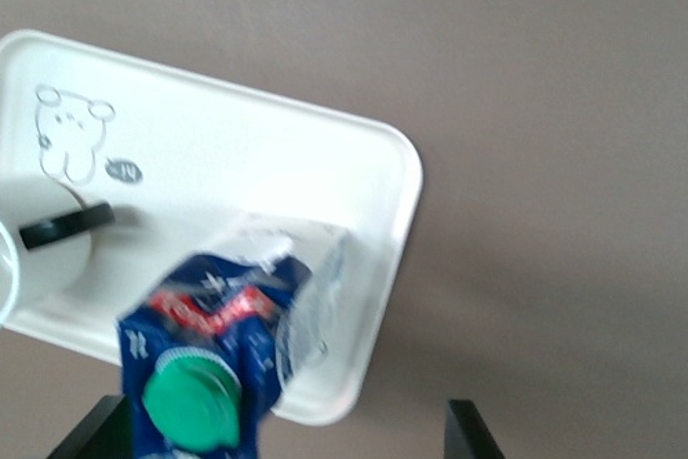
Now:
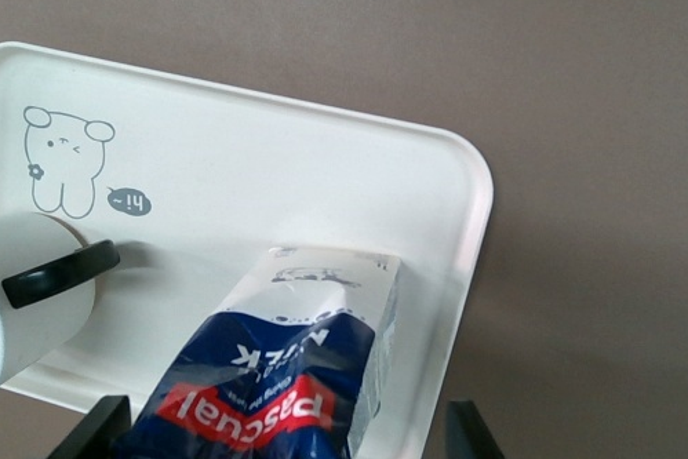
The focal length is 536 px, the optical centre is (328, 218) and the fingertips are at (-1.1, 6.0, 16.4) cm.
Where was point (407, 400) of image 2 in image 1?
[349, 346]
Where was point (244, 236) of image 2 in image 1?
[219, 205]
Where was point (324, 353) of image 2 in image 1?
[270, 278]
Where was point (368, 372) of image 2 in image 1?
[308, 305]
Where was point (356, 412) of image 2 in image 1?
[292, 326]
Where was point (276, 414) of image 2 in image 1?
[230, 311]
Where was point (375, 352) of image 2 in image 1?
[318, 297]
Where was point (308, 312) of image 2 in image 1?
[262, 255]
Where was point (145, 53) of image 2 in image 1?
[143, 47]
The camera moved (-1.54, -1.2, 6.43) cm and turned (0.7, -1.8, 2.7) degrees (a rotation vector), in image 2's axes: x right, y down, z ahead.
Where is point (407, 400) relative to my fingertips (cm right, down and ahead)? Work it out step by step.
Match in image 1: (349, 346)
Lens distortion: small
With the camera's turn undone = (349, 346) rotated by (-0.7, 1.8, -2.7) degrees = (372, 352)
Shift in y = 352 − 400 = -48 px
Pixels from centre = 352 − 218 = 134 px
Depth = (focal length × move down − pixels from centre × move ahead) ÷ shift = (536 × (-1.2) − 134 × 6.43) ÷ (-48) = (-643.2 − 861.62) ÷ (-48) = -1504.82 ÷ (-48) = 31.4 cm
Right of the camera = (x − centre x) × depth ÷ focal length = (407 − 328) × 31.4 ÷ 536 = 4.6 cm
Down from the camera = (y − centre y) × depth ÷ focal length = (400 − 218) × 31.4 ÷ 536 = 10.7 cm
From the fingertips = (right, down, depth) − fingertips = (4.6, 10.7, 31.4) − (-1.1, 6.0, 16.4) = (5.7, 4.7, 15.0) cm
Would the fingertips close on that exact spot? no
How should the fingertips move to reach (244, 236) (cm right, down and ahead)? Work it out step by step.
Match in image 1: (219, 205)
Lens distortion: small
With the camera's turn undone = (219, 205) rotated by (-0.7, 1.8, -2.7) degrees = (236, 216)
Shift in y = 216 − 236 = -20 px
Pixels from centre = 216 − 218 = -2 px
Depth = (focal length × move down − pixels from centre × move ahead) ÷ shift = (536 × (-1.2) − (-2) × 6.43) ÷ (-20) = (-643.2 − (-12.86)) ÷ (-20) = -630.34 ÷ (-20) = 31.5 cm
Right of the camera = (x − centre x) × depth ÷ focal length = (244 − 328) × 31.5 ÷ 536 = -4.9 cm
Down from the camera = (y − centre y) × depth ÷ focal length = (236 − 218) × 31.5 ÷ 536 = 1.1 cm
From the fingertips = (right, down, depth) − fingertips = (-4.9, 1.1, 31.5) − (-1.1, 6.0, 16.4) = (-3.8, -4.9, 15.1) cm
Would the fingertips close on that exact spot? no
